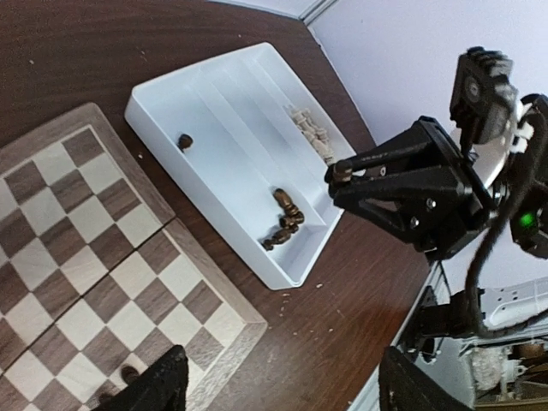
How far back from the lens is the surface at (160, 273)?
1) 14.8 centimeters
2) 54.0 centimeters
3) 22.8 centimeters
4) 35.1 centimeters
3)
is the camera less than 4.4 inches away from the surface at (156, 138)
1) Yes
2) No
2)
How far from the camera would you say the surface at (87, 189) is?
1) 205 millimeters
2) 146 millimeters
1)
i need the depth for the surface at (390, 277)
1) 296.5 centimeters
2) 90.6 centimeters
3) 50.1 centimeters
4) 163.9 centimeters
3)
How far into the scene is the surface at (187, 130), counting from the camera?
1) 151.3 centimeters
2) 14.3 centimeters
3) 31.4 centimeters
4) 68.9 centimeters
3)
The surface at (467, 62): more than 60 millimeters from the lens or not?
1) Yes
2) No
1)
